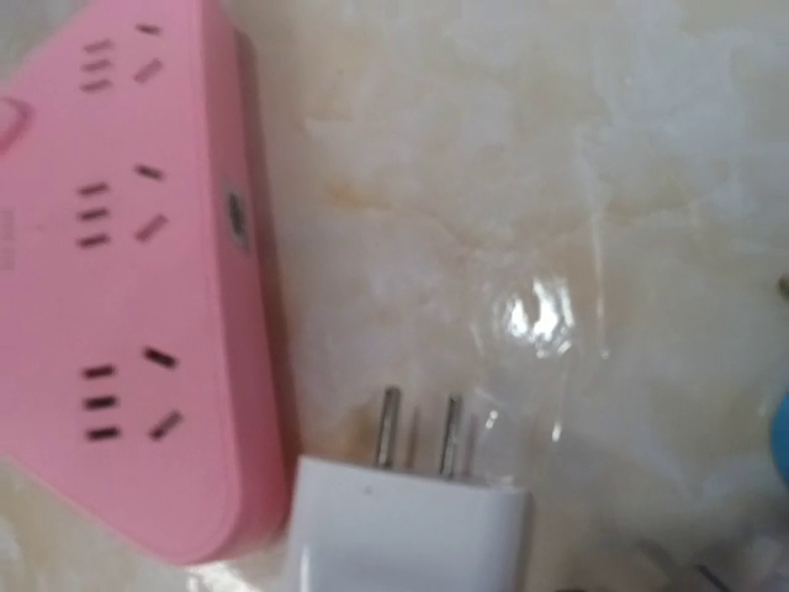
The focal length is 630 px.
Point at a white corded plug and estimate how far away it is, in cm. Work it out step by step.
Pixel: (374, 529)
Opposite edges: (296, 490), (524, 490)
Apparent size = 524 - 296 = 228 px
True size ≈ 4.1 cm
Depth = focal length · true size / apparent size = 630 · 4.1 / 228 = 11.3 cm
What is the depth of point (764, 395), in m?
0.11
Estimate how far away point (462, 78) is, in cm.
14.9
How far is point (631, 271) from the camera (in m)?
0.13
